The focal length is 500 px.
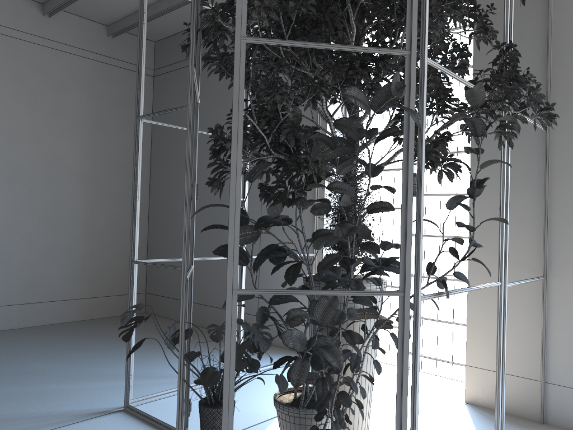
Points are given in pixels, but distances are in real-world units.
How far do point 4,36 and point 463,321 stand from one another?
644 centimetres

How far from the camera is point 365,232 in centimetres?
257

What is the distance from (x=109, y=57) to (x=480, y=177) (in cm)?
571

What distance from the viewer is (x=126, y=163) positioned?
761cm

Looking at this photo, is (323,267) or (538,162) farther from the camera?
(538,162)

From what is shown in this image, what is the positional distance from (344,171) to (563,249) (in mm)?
2165

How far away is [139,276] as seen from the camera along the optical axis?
7797 mm

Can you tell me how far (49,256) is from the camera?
6.76 m

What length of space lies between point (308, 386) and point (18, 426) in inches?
80.8

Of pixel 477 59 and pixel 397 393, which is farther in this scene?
pixel 477 59

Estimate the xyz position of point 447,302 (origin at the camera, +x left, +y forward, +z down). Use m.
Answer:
(-1.61, 4.94, 0.87)

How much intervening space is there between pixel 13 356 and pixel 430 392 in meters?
4.20

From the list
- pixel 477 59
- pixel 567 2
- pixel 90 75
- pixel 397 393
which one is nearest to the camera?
pixel 397 393

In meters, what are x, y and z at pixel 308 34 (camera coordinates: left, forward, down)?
(-0.12, 2.74, -0.99)

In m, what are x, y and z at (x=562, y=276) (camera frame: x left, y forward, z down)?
(-2.09, 3.76, 0.46)

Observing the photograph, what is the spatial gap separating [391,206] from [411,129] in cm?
36

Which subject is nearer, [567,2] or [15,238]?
[567,2]

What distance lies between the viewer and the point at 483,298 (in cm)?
414

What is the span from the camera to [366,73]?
2804 mm

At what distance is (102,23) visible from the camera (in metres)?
7.28

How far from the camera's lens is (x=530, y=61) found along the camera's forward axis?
397 cm

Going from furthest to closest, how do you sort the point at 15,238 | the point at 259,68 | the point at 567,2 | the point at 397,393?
the point at 15,238 → the point at 567,2 → the point at 259,68 → the point at 397,393

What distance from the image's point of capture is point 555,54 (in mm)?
3841
